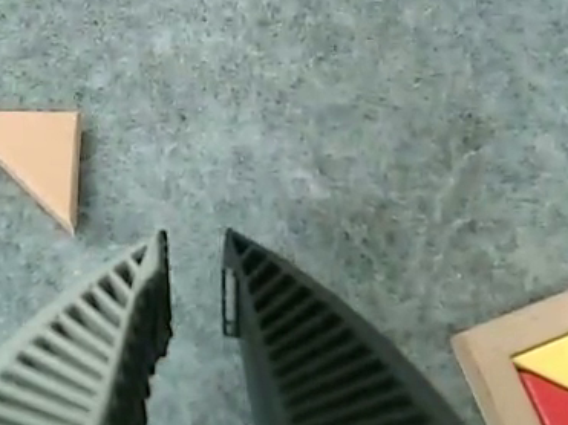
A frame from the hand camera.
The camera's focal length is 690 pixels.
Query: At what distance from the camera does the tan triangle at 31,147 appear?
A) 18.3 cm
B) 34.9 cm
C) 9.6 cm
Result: A)
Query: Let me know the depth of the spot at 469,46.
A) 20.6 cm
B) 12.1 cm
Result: A)
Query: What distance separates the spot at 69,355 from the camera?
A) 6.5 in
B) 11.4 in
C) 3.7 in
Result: C)
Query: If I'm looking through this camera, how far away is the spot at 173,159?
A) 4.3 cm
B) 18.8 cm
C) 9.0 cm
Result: B)
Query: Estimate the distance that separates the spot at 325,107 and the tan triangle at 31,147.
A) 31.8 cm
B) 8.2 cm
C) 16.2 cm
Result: B)
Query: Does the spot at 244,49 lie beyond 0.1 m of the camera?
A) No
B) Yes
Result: B)
